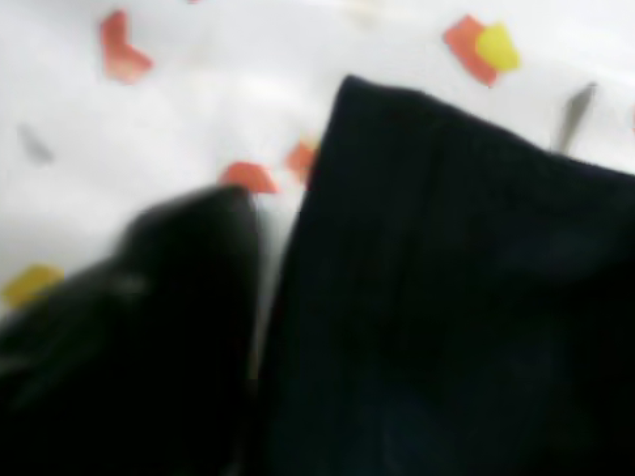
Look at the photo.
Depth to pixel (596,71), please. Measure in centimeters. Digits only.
11.2

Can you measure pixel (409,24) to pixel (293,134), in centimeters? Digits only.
2.7

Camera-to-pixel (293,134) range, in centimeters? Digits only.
12.0

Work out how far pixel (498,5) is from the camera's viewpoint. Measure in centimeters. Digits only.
11.8

